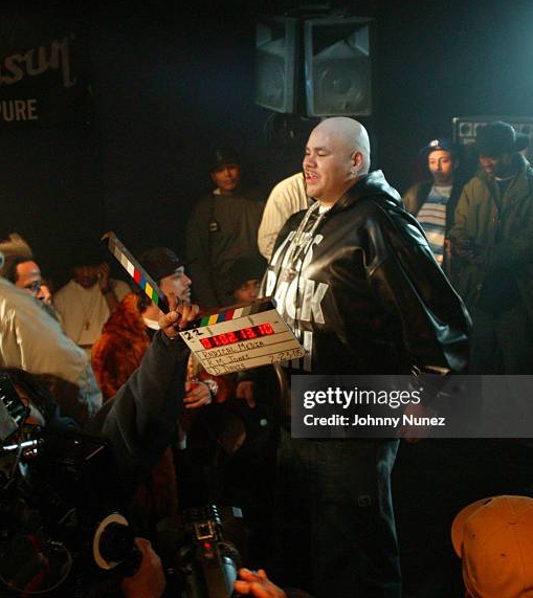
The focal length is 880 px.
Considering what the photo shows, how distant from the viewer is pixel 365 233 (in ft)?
9.53

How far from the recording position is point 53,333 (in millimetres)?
3333

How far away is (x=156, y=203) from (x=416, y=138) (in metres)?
0.96

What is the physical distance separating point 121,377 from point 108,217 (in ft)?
1.97

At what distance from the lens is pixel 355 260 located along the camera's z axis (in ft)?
9.51

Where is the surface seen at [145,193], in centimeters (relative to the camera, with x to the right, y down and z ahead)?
(-44, -39, 319)

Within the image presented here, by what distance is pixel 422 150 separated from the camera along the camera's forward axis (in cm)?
308

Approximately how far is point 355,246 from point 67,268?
3.62 ft

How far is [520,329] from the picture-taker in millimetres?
3114

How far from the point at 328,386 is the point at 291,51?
1.19 m

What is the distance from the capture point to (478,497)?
3.14 meters

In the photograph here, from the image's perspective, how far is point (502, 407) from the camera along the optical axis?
10.0ft

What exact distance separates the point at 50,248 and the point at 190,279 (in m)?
0.54

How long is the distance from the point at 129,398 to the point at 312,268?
748mm

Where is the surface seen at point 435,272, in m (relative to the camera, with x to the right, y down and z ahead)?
(0.57, -0.09, 2.95)

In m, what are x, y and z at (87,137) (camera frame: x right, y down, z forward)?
(-0.65, -0.59, 3.20)

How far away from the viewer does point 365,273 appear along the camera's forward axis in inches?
114

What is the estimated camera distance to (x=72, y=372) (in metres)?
3.32
